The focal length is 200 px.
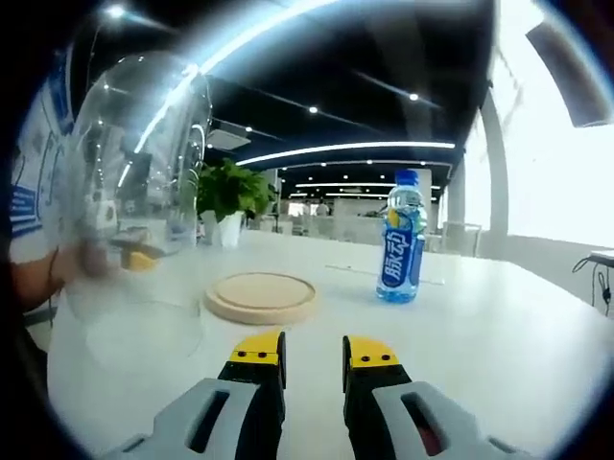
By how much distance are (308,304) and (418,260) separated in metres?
0.179

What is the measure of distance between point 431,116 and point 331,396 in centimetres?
386.8

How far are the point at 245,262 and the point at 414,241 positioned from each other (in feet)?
1.309

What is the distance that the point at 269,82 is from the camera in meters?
2.311

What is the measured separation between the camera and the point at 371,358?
2.90 inches

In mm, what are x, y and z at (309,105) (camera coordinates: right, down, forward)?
(-99, -2182, 2904)

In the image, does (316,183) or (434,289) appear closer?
(434,289)

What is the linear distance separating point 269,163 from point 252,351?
5492mm

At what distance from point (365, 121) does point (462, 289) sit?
3674 millimetres

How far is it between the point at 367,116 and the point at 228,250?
3461 mm

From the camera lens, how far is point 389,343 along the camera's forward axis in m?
0.178

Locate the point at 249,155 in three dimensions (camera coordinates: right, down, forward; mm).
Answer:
(-1663, -2045, 4706)

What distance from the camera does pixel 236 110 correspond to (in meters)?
2.953

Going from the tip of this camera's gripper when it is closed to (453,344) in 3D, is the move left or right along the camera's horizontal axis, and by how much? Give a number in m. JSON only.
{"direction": "right", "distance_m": 0.137}

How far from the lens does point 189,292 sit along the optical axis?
25.6 cm

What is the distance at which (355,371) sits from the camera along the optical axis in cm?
6.6

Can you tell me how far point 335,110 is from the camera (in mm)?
2994

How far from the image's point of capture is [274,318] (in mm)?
211

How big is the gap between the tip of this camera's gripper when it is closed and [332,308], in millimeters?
147

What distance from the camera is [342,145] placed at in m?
3.921

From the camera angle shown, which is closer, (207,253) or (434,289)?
(434,289)

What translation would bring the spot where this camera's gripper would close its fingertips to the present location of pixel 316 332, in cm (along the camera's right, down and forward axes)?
(-1.0, 4.9, 7.5)

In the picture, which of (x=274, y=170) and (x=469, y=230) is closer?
(x=469, y=230)

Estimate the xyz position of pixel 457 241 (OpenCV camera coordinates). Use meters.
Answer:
(1.564, 0.057, 1.849)

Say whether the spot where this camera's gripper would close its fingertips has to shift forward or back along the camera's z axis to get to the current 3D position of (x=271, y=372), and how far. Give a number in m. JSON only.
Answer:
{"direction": "back", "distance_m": 0.061}

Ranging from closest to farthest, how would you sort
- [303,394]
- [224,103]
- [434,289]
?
[303,394], [434,289], [224,103]

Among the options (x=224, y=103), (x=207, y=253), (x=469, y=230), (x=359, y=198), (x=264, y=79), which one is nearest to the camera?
(x=207, y=253)
